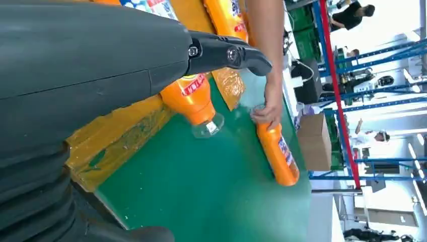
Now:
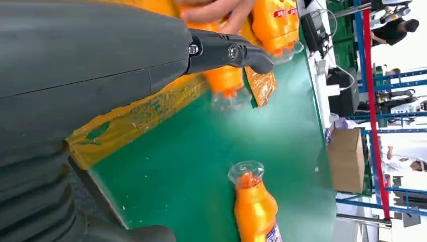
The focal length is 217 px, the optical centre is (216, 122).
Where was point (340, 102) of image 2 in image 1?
[304, 91]
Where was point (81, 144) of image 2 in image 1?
[85, 171]
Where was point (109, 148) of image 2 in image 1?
[108, 171]
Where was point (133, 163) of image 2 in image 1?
[129, 179]
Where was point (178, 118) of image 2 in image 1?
[161, 134]
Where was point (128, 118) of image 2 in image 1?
[120, 143]
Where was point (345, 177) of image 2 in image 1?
[315, 158]
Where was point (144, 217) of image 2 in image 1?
[144, 222]
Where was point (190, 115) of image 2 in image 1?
[171, 129]
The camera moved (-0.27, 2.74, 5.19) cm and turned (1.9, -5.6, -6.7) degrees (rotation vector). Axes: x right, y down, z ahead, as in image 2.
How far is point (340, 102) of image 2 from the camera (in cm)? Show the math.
In image 1: (304, 91)
Lens distortion: small
Without the rotation = (304, 91) rotated by (-1.9, 5.6, 6.7) degrees = (332, 109)
Parallax in x = 332 - 340 = -8 px, too small to triangulate
Depth ≈ 86.6 cm
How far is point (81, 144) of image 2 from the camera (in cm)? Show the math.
In image 1: (85, 171)
Lens distortion: small
Without the rotation = (85, 171) rotated by (-1.9, 5.6, 6.7) degrees = (107, 162)
Parallax in x = 107 - 81 = 26 px
Pixels from centre = 107 - 216 = -109 px
Depth = (focal length · move right - pixels from centre · move ahead) / parallax = (217 · (-0.27) - (-109) · 5.19) / 26 = (-58.59 - (-565.71)) / 26 = 507.12 / 26 = 19.5 cm
